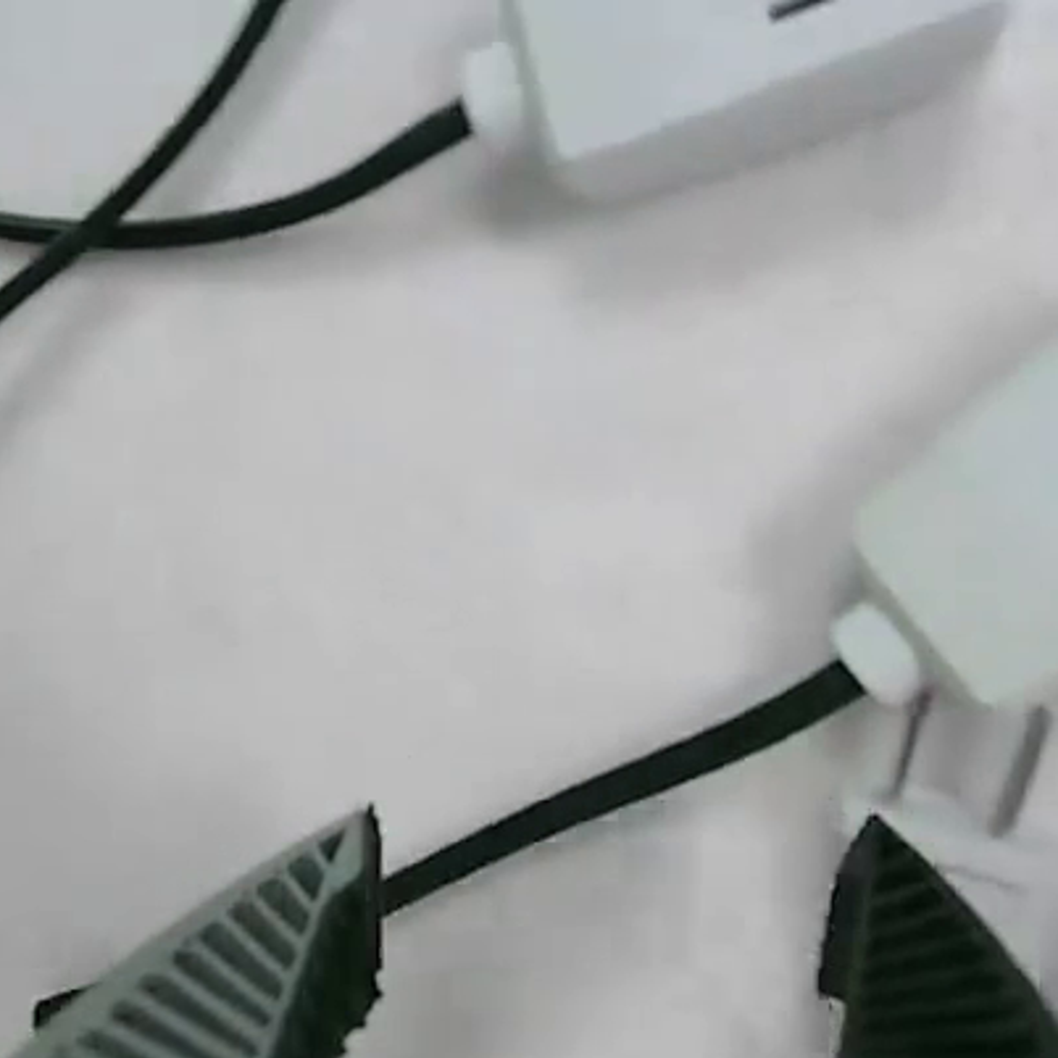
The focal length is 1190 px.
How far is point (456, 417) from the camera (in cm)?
13.0
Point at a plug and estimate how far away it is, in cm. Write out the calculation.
Position in the image: (656, 93)
Edges: (464, 98), (922, 98)
Size in pixels = 922 - 464 = 458 px
Real size ≈ 4.5 cm
Depth = focal length · real size / size in pixels = 1190 · 4.5 / 458 = 11.7 cm
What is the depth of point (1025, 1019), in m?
0.097
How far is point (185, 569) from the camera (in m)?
0.140
